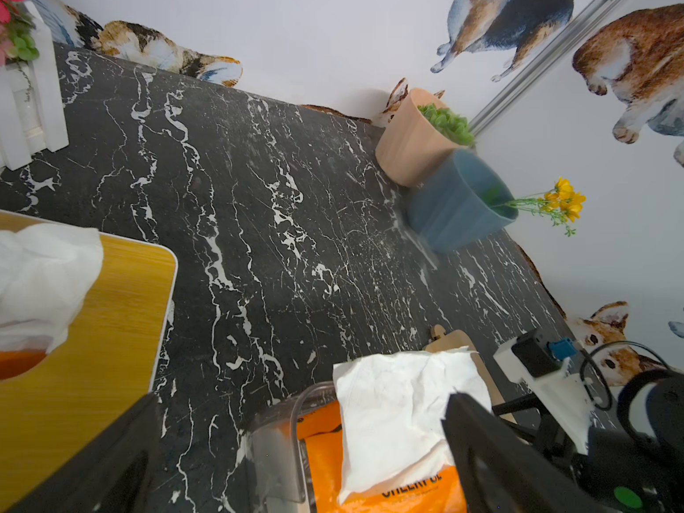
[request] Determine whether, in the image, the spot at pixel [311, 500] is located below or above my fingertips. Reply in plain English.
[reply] The spot at pixel [311, 500] appears below the fingertips in the image.
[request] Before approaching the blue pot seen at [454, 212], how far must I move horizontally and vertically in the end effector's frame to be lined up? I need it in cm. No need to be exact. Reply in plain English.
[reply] To center the blue pot seen at [454, 212] on the tool axis, the gripper moves 22 centimeters right and 7 centimeters down.
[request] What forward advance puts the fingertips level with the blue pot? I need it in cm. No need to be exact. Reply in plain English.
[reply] Ignoring sideways offset, the blue pot is ahead of the fingertips along the approach axis by 35 centimeters.
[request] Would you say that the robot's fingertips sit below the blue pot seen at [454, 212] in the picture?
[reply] Yes.
